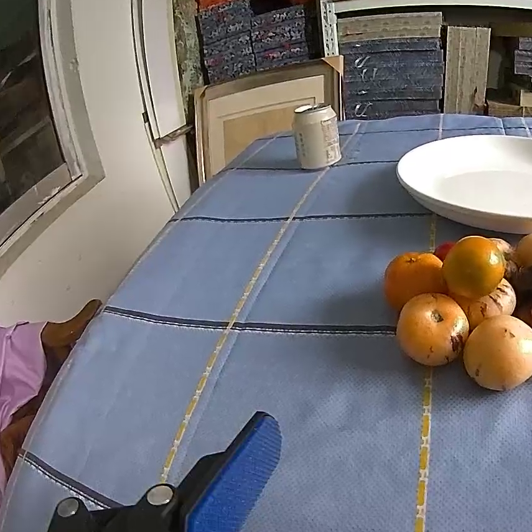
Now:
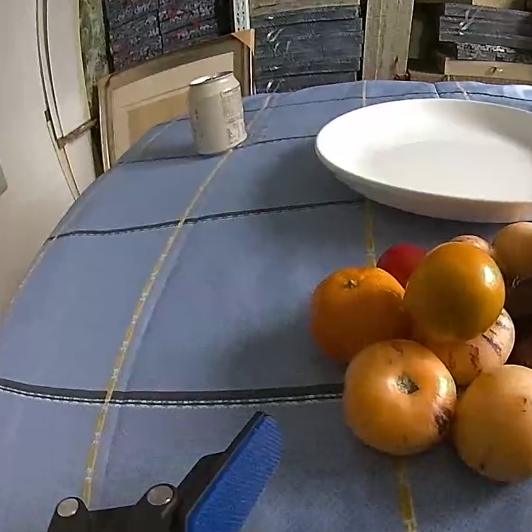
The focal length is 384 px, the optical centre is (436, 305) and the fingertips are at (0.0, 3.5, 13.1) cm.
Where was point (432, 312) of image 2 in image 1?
[457, 276]
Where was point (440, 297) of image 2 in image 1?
[461, 266]
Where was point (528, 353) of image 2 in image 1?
[523, 314]
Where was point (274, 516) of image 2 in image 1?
[340, 397]
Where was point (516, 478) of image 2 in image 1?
[498, 387]
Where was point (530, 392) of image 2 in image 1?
[510, 326]
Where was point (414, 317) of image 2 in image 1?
[447, 280]
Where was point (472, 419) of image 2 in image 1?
[473, 343]
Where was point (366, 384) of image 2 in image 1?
[411, 314]
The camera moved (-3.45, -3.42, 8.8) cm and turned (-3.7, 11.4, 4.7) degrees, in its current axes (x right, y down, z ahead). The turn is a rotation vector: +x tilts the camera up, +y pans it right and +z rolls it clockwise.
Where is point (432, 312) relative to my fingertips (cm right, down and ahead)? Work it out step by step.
Match in image 1: (457, 276)
Lens distortion: small
Corrected for the turn = (457, 276) rotated by (3.7, -11.4, -4.7) degrees = (377, 252)
Disparity in y = 252 - 312 = -60 px
Pixels from centre = 252 - 305 = -53 px
Depth = (focal length × move down - pixels from centre × move ahead) / disparity = (384 × (-3.42) - (-53) × 8.8) / (-60) = (-1313.28 - (-466.4)) / (-60) = -846.88 / (-60) = 14.1 cm
Right of the camera = (x - centre x) × depth / focal length = (432 - 436) × 14.1 / 384 = -0.1 cm
Down from the camera = (y - centre y) × depth / focal length = (312 - 305) × 14.1 / 384 = 0.3 cm
From the fingertips = (right, down, depth) - fingertips = (-0.1, 0.3, 14.1) - (0.0, 3.5, 13.1) = (-0.1, -3.2, 1.0) cm
Would the fingertips close on that exact spot? no
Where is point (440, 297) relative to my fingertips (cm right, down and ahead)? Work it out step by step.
Match in image 1: (461, 266)
Lens distortion: small
Corrected for the turn = (461, 266) rotated by (3.7, -11.4, -4.7) degrees = (380, 242)
Disparity in x = 380 - 440 = -60 px
Pixels from centre = 380 - 436 = -56 px
Depth = (focal length × move right - pixels from centre × move ahead) / disparity = (384 × (-3.45) - (-56) × 8.8) / (-60) = (-1324.8 - (-492.8)) / (-60) = -832 / (-60) = 13.9 cm
Right of the camera = (x - centre x) × depth / focal length = (440 - 436) × 13.9 / 384 = 0.1 cm
Down from the camera = (y - centre y) × depth / focal length = (297 - 305) × 13.9 / 384 = -0.3 cm
From the fingertips = (right, down, depth) - fingertips = (0.1, -0.3, 13.9) - (0.0, 3.5, 13.1) = (0.1, -3.8, 0.8) cm
Would the fingertips close on that exact spot? no
